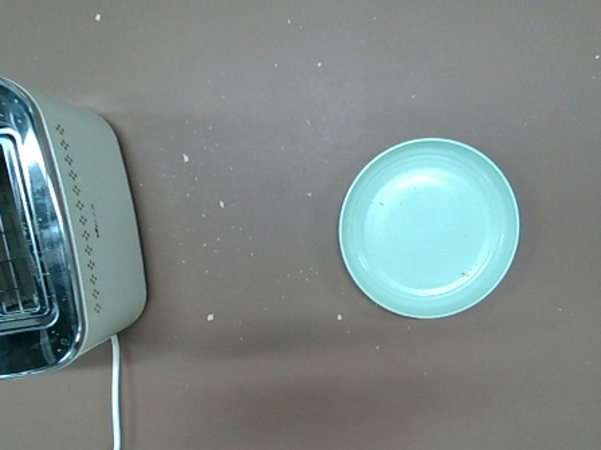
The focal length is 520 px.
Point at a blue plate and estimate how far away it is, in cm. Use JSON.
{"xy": [431, 209], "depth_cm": 58.5}
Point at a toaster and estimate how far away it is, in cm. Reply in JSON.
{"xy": [34, 166], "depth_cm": 41.0}
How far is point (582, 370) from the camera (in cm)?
61.6
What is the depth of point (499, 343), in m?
0.613
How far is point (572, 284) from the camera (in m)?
0.602
